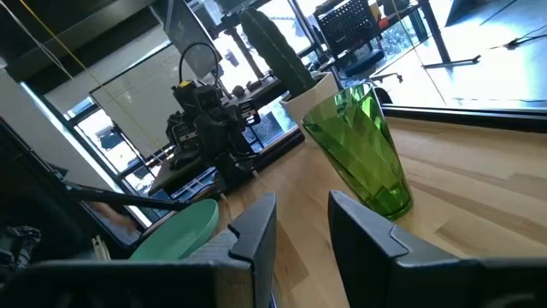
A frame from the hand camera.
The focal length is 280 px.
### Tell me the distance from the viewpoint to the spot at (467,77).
2.5 m

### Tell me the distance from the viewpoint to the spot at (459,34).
3.6 m

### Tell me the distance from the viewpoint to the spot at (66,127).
2.9 m

